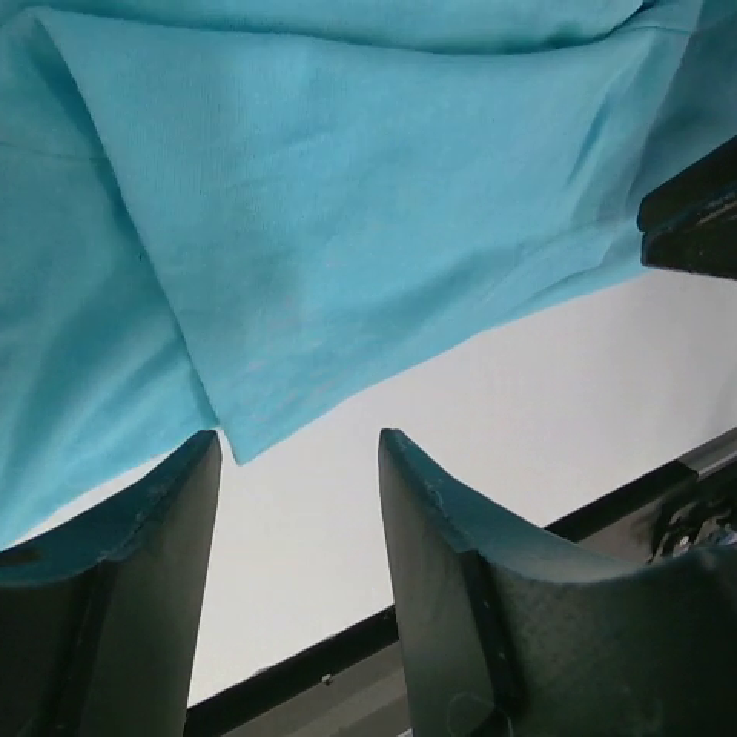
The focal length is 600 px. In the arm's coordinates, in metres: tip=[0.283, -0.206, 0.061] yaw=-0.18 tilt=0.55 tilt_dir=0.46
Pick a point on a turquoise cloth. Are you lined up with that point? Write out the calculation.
Turquoise cloth: pixel (125, 226)
Spot straight below the gripper: (236, 362)
Gap right in the image ≈ -0.024 m
Gap up in the image ≈ 0.043 m
Image right, in the arm's axes = (cos(yaw), sin(yaw)) = (cos(-0.18), sin(-0.18)) = (0.984, -0.179)
Image up, in the arm's axes = (-sin(yaw), cos(yaw)) = (0.179, 0.984)
Move = gap right · image right + gap up · image up = -0.024 · (0.984, -0.179) + 0.043 · (0.179, 0.984) = (-0.016, 0.047) m
Target = tip + move = (0.283, -0.206) + (-0.016, 0.047) = (0.267, -0.159) m
Length of the move = √((-0.016)² + 0.047²) = 0.050 m
Lined up (within 0.02 m)? 0.050 ≥ 0.02, so no
